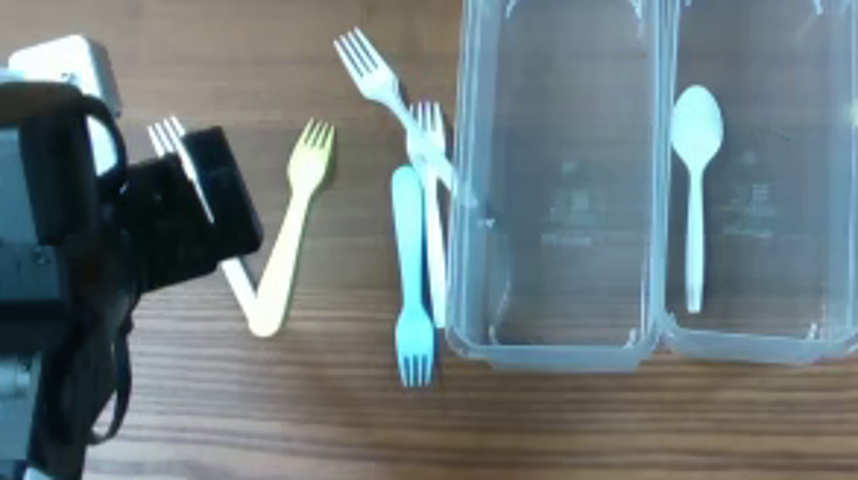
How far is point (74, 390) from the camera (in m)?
0.505
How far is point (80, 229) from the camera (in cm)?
56.0
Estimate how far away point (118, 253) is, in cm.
61.1
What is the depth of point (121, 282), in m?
0.601
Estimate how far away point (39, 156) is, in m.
0.538
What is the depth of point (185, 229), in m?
0.664
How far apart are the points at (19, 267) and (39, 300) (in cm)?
1.5
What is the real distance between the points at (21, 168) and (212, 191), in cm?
16.2
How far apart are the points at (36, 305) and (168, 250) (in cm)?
12.9
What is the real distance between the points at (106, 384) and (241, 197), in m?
0.161
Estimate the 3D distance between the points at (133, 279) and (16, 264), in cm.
8.6
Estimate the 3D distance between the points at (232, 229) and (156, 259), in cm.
4.2
